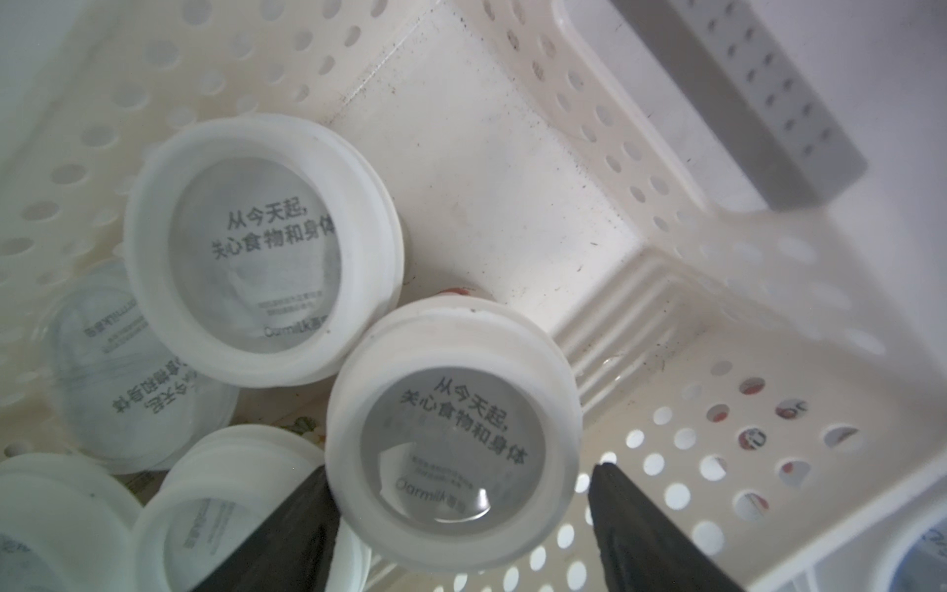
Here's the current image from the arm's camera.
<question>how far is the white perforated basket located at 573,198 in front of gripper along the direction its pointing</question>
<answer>92 millimetres</answer>
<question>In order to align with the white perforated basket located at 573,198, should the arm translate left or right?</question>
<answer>Right</answer>
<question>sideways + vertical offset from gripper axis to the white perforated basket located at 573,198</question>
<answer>Right by 49 millimetres / up by 55 millimetres</answer>
